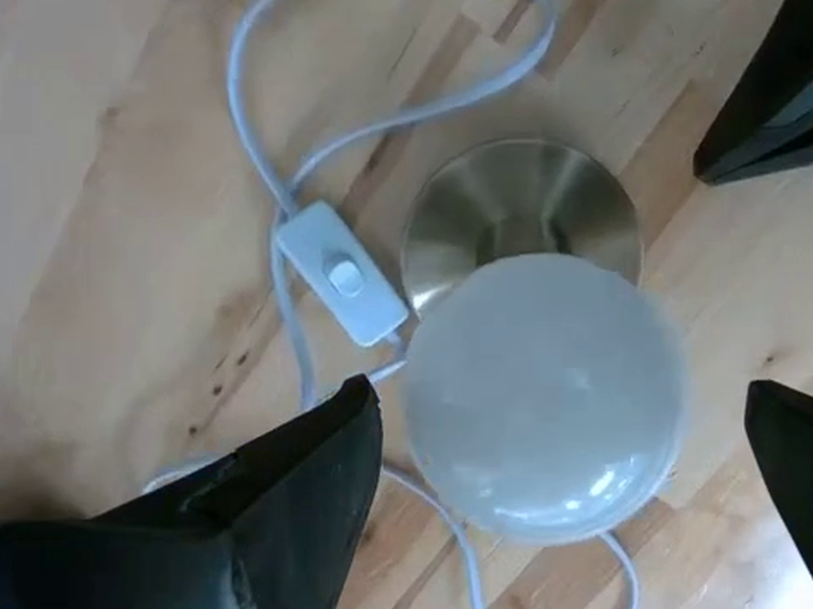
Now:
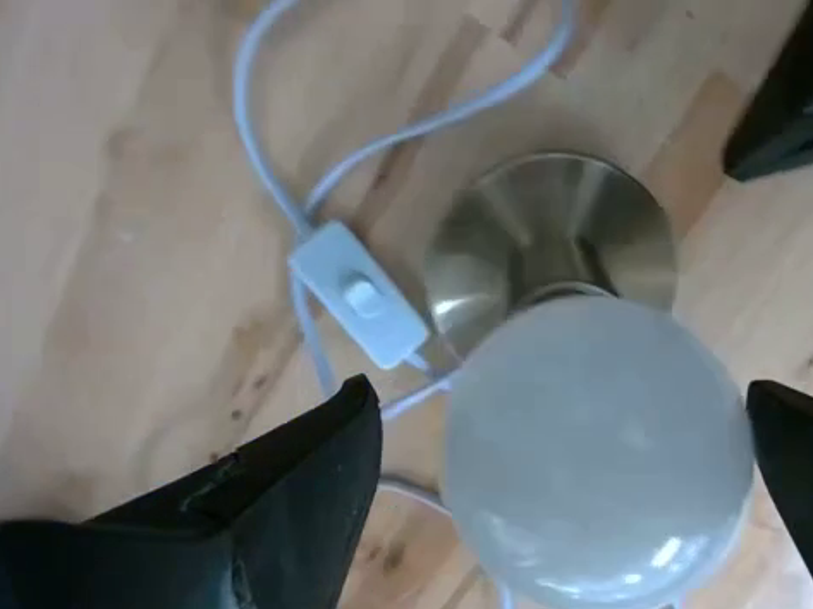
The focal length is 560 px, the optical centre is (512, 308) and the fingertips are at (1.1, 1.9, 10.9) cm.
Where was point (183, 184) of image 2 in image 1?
[173, 160]
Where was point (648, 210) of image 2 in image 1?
[620, 203]
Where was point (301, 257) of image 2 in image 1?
[285, 234]
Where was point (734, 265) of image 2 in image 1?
[701, 265]
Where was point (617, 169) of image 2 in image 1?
[593, 160]
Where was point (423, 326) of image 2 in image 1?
[403, 307]
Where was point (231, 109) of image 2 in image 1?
[224, 91]
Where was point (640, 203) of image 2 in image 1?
[612, 195]
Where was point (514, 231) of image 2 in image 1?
[489, 211]
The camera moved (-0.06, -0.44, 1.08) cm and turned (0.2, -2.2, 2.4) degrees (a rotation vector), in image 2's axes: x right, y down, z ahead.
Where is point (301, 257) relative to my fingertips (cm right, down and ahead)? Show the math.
In image 1: (285, 234)
Lens distortion: small, but there's too little parallax to triangulate reliably
Depth ≈ 21.1 cm
Right of the camera = (x - centre x) * depth / focal length = (301 - 512) * 21.1 / 560 = -8.0 cm
Down from the camera = (y - centre y) * depth / focal length = (257 - 308) * 21.1 / 560 = -1.9 cm
Offset = (right, down, depth) - fingertips = (-8.0, -1.9, 21.1) - (1.1, 1.9, 10.9) = (-9.1, -3.8, 10.2) cm
Would the fingertips close on that exact spot? no
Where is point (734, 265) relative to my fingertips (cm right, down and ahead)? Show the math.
In image 1: (701, 265)
Lens distortion: small, but there's too little parallax to triangulate reliably
Depth ≈ 23.1 cm
Right of the camera = (x - centre x) * depth / focal length = (734 - 512) * 23.1 / 560 = 9.2 cm
Down from the camera = (y - centre y) * depth / focal length = (265 - 308) * 23.1 / 560 = -1.8 cm
Offset = (right, down, depth) - fingertips = (9.2, -1.8, 23.1) - (1.1, 1.9, 10.9) = (8.1, -3.7, 12.2) cm
Would the fingertips close on that exact spot? no
